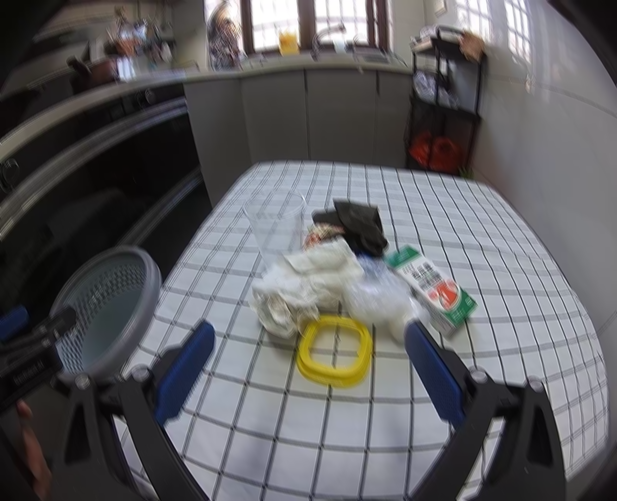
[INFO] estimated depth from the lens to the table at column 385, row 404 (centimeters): 18
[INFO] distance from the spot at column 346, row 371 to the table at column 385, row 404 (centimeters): 5
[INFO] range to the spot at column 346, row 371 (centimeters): 19
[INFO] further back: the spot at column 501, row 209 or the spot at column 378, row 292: spot at column 501, row 209
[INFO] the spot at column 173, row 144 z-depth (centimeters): 63
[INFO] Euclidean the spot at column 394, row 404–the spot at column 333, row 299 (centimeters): 12
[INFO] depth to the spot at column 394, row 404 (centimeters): 18
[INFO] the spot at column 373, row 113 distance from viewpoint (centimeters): 100
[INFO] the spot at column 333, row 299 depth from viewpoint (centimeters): 24
